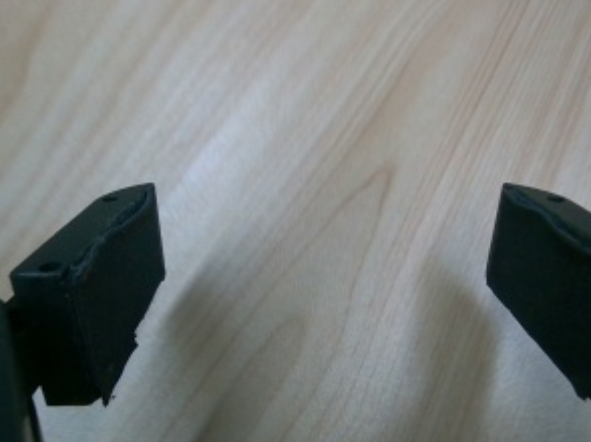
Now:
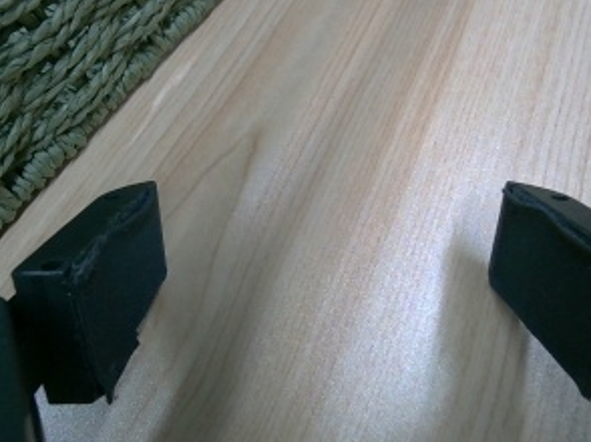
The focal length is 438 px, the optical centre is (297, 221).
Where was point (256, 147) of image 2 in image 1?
[389, 183]
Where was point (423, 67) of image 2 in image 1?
[548, 115]
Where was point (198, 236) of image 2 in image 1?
[337, 265]
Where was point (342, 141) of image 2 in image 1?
[472, 184]
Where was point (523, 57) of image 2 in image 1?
out of view
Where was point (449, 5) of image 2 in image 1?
[572, 54]
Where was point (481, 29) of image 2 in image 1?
out of view
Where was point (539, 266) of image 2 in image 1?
on the gripper
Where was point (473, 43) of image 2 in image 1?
out of view
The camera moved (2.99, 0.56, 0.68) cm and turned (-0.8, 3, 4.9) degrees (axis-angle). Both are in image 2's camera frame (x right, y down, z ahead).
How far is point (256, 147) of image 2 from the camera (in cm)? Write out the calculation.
Same point in image 1: (389, 183)
Lens distortion: small
With the camera's turn undone = (389, 183) rotated by (0.8, -3, -4.9) degrees = (362, 171)
Disparity in x = 362 - 256 = 106 px
Pixels from centre = 362 - 297 = 65 px
Depth = (focal length · move right - pixels from centre · move ahead) / disparity = (438 · 2.99 - 65 · 0.68) / 106 = (1309.62 - 44.2) / 106 = 1265.42 / 106 = 11.9 cm
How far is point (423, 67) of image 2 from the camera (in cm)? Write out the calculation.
Same point in image 1: (548, 115)
Lens distortion: small
With the camera's turn undone = (548, 115) rotated by (0.8, -3, -4.9) degrees = (509, 92)
Disparity in x = 509 - 423 = 86 px
Pixels from centre = 509 - 297 = 212 px
Depth = (focal length · move right - pixels from centre · move ahead) / disparity = (438 · 2.99 - 212 · 0.68) / 86 = (1309.62 - 144.16) / 86 = 1165.46 / 86 = 13.6 cm
